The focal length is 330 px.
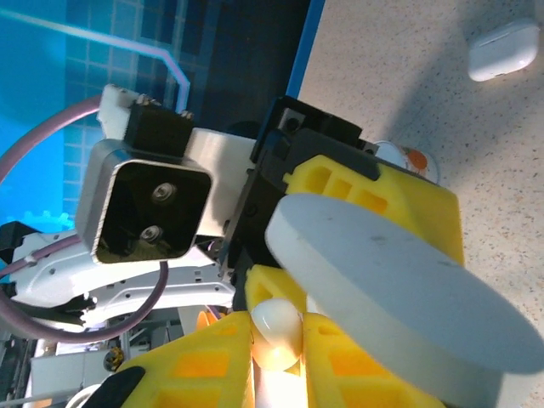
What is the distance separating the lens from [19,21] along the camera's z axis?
0.507 metres

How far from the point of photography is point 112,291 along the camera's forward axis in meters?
0.391

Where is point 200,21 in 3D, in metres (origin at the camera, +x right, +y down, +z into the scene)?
(-0.133, -0.338, 0.602)

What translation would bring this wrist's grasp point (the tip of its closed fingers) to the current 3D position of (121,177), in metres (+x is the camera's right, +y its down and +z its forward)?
(-0.052, -0.045, 0.018)

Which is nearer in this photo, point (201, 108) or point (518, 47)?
point (518, 47)

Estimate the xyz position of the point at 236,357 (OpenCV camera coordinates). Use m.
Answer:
(-0.007, 0.030, 0.067)

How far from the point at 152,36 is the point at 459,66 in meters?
0.495

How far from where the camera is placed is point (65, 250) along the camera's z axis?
0.304 metres

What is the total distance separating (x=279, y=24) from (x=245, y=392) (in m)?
0.720

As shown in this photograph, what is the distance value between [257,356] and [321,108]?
21.73 inches

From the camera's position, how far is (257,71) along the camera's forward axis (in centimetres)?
68.5

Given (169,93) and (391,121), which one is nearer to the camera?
(391,121)

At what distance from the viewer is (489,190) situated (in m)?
0.325

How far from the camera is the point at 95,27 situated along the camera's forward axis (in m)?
0.545

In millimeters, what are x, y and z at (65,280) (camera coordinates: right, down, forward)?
(-192, 67, 304)

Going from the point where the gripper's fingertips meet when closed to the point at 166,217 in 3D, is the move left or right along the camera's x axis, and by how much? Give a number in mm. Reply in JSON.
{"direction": "left", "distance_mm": 42}

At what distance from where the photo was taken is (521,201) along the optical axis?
299mm

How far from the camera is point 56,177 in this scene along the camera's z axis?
625 millimetres

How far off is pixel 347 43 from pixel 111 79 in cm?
41.2

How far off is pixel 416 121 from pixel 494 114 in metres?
0.092

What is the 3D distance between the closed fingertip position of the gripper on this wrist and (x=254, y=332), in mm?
12

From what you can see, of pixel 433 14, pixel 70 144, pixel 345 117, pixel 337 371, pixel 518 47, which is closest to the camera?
pixel 337 371

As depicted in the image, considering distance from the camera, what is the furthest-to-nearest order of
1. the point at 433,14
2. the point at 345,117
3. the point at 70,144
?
the point at 70,144 > the point at 345,117 > the point at 433,14

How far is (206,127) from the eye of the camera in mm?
692

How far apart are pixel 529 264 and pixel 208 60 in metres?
0.595

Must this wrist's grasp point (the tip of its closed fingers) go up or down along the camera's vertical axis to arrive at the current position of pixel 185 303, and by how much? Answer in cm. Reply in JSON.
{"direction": "down", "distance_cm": 9.4}

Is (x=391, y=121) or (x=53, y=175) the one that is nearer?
(x=391, y=121)
